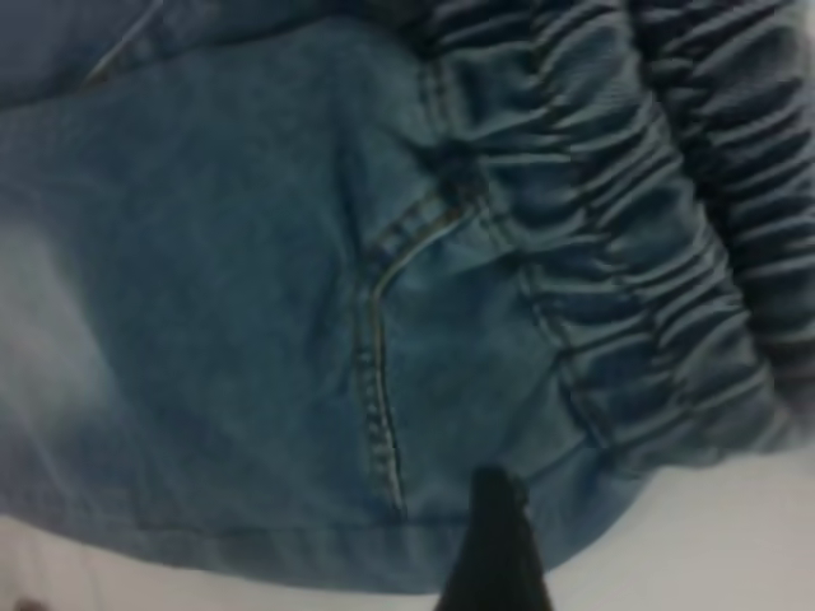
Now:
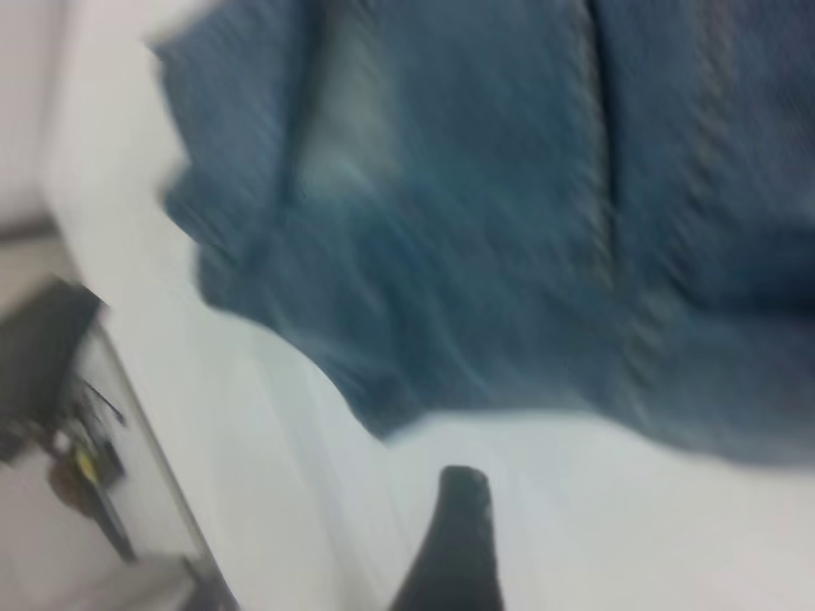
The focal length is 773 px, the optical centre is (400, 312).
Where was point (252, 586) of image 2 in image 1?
out of view
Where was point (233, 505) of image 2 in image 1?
out of view
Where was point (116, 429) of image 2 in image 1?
out of view
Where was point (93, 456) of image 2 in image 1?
out of view
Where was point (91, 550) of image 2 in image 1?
out of view
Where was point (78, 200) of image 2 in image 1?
out of view
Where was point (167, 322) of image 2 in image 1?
out of view
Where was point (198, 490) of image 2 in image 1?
out of view
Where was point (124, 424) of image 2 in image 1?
out of view
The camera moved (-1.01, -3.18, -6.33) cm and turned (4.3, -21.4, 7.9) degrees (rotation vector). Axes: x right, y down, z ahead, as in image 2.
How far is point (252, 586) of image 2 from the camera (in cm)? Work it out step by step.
In image 1: out of view, so can't triangulate
Estimated depth ≈ 80.8 cm
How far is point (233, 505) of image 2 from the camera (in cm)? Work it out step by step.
In image 1: out of view, so can't triangulate
Estimated depth ≈ 75.1 cm
